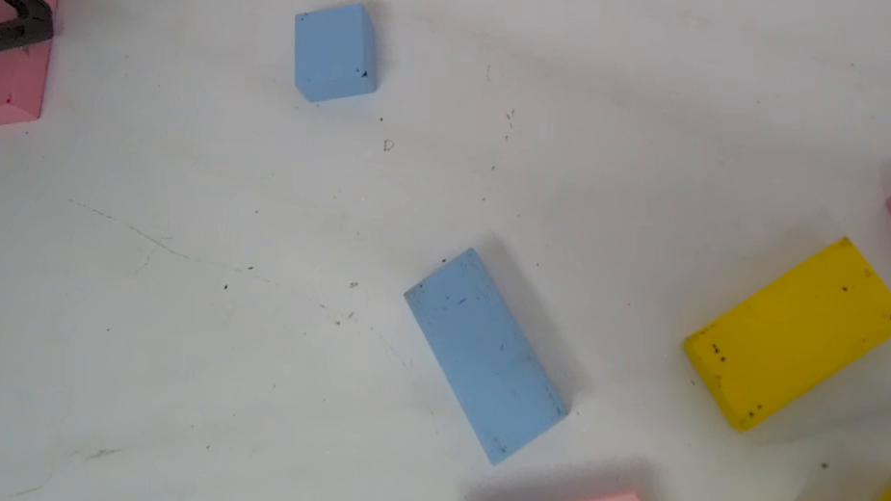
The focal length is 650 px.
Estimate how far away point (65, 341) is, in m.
0.251
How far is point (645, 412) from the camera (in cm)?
21.5
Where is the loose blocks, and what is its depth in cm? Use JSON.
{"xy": [797, 335], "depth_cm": 20.0}
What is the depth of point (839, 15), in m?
0.245
